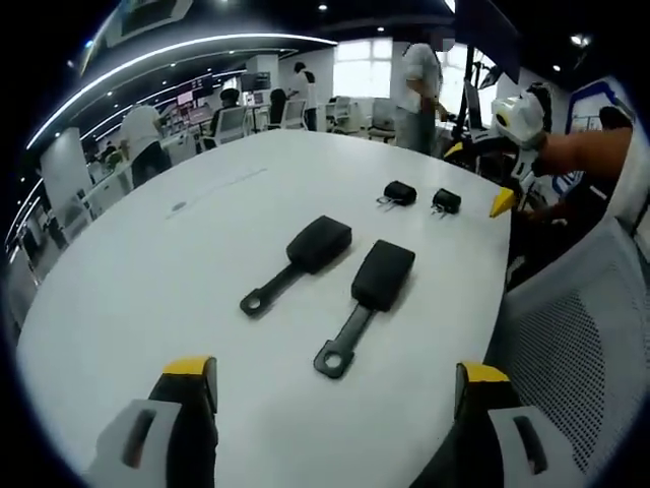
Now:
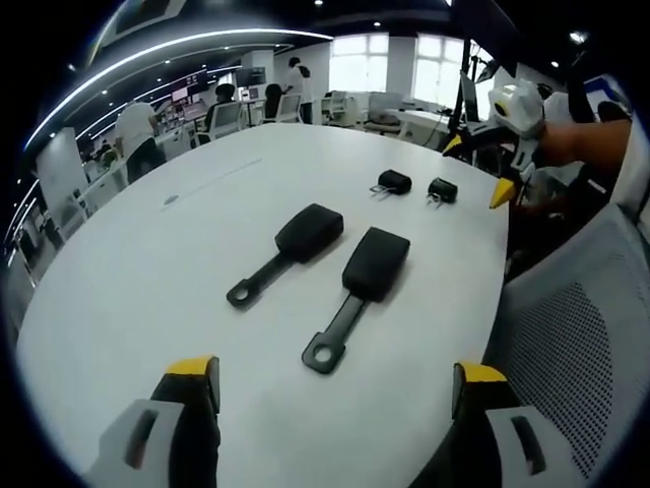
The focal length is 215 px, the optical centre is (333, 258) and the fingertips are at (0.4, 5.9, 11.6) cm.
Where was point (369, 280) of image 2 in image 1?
[376, 290]
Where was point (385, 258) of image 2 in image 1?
[391, 269]
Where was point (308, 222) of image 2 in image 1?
[318, 234]
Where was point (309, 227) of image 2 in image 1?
[319, 239]
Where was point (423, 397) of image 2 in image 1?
[426, 400]
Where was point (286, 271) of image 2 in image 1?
[297, 282]
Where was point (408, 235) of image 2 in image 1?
[413, 247]
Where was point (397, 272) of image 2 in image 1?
[403, 283]
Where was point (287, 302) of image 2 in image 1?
[298, 311]
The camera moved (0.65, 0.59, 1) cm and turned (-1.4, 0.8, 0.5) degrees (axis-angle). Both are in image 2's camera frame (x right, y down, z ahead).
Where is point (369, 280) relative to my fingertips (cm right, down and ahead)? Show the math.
Same point in image 1: (376, 290)
Lens distortion: small
With the camera's turn undone = (376, 290) rotated by (1.4, -0.8, -0.5) degrees = (373, 284)
Parallax in x = 373 - 369 = 4 px, too small to triangulate
Estimated depth ~ 19.2 cm
Right of the camera = (x - centre x) * depth / focal length = (369 - 333) * 19.2 / 215 = 3.2 cm
Down from the camera = (y - centre y) * depth / focal length = (280 - 258) * 19.2 / 215 = 2.0 cm
From the fingertips = (right, down, depth) - fingertips = (3.2, 2.0, 19.2) - (0.4, 5.9, 11.6) = (2.8, -3.9, 7.6) cm
Between the fingers? no
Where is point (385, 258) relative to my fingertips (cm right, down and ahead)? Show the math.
Same point in image 1: (391, 269)
Lens distortion: small
With the camera's turn undone = (391, 269) rotated by (1.4, -0.8, -0.5) degrees = (388, 263)
Parallax in y = 263 - 258 = 5 px, too small to triangulate
Estimated depth ~ 20.3 cm
Right of the camera = (x - centre x) * depth / focal length = (385 - 333) * 20.3 / 215 = 4.9 cm
Down from the camera = (y - centre y) * depth / focal length = (258 - 258) * 20.3 / 215 = 0.0 cm
From the fingertips = (right, down, depth) - fingertips = (4.9, 0.0, 20.3) - (0.4, 5.9, 11.6) = (4.5, -5.9, 8.7) cm
Between the fingers? no
